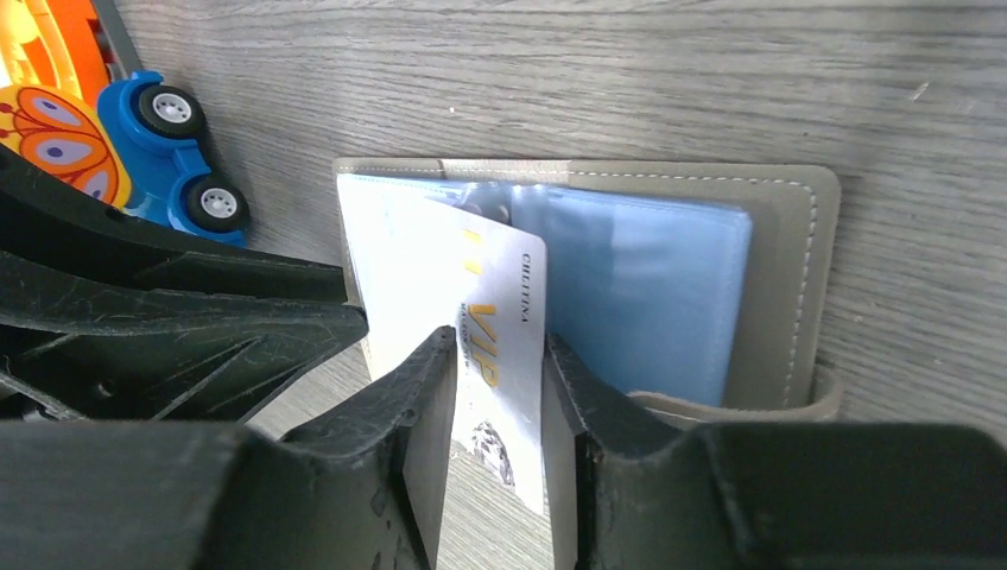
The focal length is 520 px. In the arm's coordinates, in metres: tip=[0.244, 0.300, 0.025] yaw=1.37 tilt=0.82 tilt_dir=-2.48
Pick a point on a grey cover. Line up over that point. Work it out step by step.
Grey cover: pixel (787, 195)
Spot straight below the gripper: (495, 345)
Offset right in the picture ≈ 0.064 m
Offset up in the picture ≈ 0.051 m
Picture right, in the arm's axes = (cos(yaw), sin(yaw)) = (cos(1.37), sin(1.37)) = (0.199, 0.980)
Picture up, in the arm's axes = (-sin(yaw), cos(yaw)) = (-0.980, 0.199)
Move = offset right × picture right + offset up × picture up = 0.064 × (0.199, 0.980) + 0.051 × (-0.980, 0.199) = (-0.037, 0.073) m
Goal = tip + move = (0.244, 0.300) + (-0.037, 0.073) = (0.207, 0.373) m
Distance to move = √((-0.037)² + 0.073²) = 0.082 m
Lined up before moving (within 0.02 m)? 0.082 ≥ 0.02, so no
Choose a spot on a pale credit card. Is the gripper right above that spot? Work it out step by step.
Pale credit card: pixel (449, 267)
Spot straight below the gripper: (495, 345)
Offset right in the picture ≈ -0.020 m
Offset up in the picture ≈ 0.018 m
Picture right, in the arm's axes = (cos(yaw), sin(yaw)) = (cos(1.37), sin(1.37)) = (0.199, 0.980)
Picture up, in the arm's axes = (-sin(yaw), cos(yaw)) = (-0.980, 0.199)
Move = offset right × picture right + offset up × picture up = -0.020 × (0.199, 0.980) + 0.018 × (-0.980, 0.199) = (-0.022, -0.016) m
Goal = tip + move = (0.244, 0.300) + (-0.022, -0.016) = (0.222, 0.284) m
Distance to move = √((-0.022)² + (-0.016)²) = 0.027 m
Lined up (within 0.02 m)? 0.027 ≥ 0.02, so no
